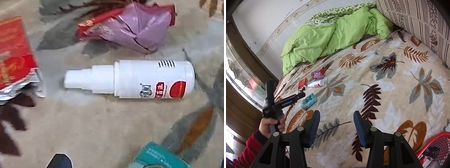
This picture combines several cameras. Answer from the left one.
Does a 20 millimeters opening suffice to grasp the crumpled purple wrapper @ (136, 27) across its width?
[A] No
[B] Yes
A
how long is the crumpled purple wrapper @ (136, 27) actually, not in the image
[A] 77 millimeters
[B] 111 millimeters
A
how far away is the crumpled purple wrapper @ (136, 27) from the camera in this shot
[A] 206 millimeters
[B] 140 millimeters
A
